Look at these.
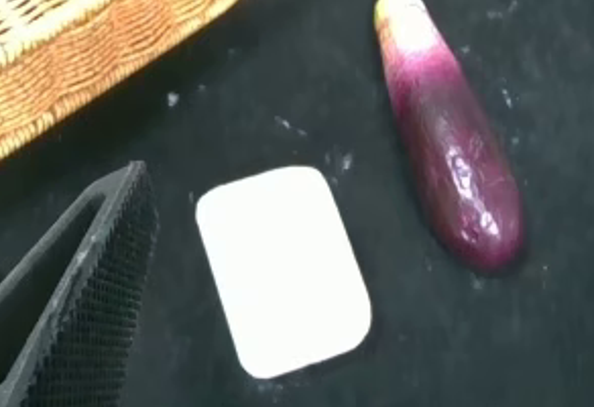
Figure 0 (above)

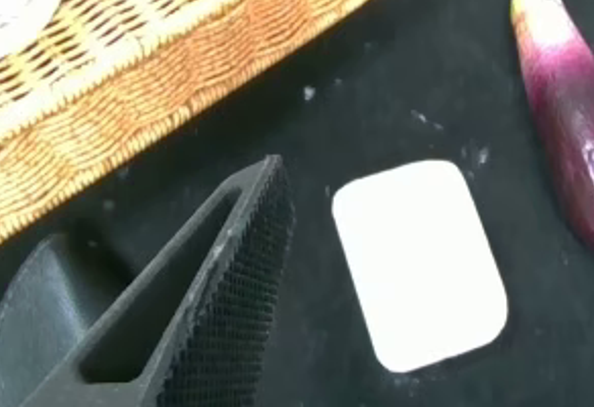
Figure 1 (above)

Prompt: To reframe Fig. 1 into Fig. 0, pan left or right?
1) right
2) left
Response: 1) right

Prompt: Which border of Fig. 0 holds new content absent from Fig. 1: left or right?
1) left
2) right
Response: 2) right

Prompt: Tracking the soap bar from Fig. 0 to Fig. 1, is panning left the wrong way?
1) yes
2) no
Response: 1) yes

